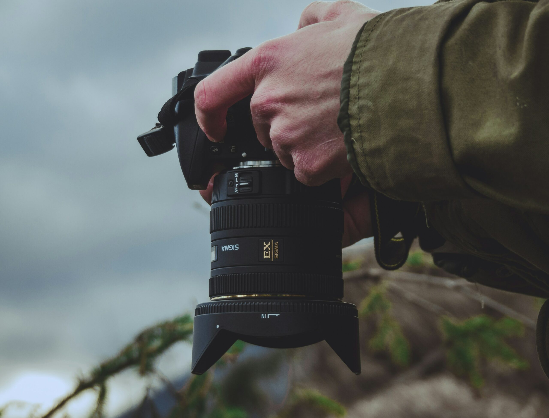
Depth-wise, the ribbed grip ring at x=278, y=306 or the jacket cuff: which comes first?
The jacket cuff is closer.
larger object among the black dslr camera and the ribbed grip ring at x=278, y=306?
The black dslr camera.
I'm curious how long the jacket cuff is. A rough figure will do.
Approximately 10 centimetres.
